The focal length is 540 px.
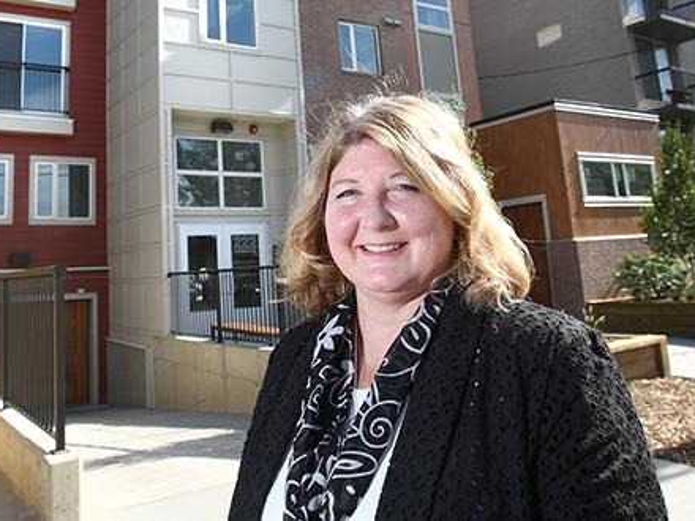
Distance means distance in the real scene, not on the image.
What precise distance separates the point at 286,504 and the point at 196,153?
407 inches

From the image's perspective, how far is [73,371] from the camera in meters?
11.1

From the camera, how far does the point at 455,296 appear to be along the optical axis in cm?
125

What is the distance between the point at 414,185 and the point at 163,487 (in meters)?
3.89

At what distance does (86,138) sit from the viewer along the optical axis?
11657 millimetres

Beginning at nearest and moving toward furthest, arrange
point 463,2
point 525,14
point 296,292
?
point 296,292, point 463,2, point 525,14

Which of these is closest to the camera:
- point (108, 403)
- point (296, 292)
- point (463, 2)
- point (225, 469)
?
point (296, 292)

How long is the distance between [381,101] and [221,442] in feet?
16.9

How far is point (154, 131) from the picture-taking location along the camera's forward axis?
10008mm

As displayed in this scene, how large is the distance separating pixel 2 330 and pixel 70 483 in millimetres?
1988

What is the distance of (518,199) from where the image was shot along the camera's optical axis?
14536 mm

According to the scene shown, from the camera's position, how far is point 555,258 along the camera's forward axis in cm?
1368

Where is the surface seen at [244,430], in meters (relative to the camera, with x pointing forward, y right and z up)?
(6.37, -1.27, -2.06)

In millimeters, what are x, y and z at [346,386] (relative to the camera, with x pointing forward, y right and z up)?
(1409, -8, -327)

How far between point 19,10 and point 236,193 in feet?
21.0

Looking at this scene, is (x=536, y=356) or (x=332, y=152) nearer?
(x=536, y=356)

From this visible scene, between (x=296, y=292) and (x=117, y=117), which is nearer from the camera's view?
(x=296, y=292)

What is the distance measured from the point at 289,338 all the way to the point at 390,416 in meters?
0.60

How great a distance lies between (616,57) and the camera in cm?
2020

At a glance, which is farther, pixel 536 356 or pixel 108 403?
pixel 108 403

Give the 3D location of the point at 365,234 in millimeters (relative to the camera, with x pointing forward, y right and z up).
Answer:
(1328, 38, 64)

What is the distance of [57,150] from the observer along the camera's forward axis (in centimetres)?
1126

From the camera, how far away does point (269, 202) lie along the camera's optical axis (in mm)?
11473
